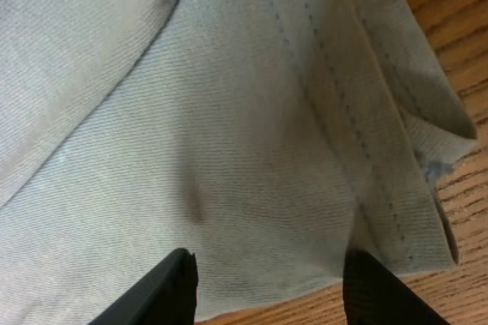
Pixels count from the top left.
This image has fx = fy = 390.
| the cloth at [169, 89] left-right relation to gripper | left |
| jaw tips to the cloth forward along the tool axis (m) | 0.019 |
| Own-frame vertical end effector shift toward the cloth | up |
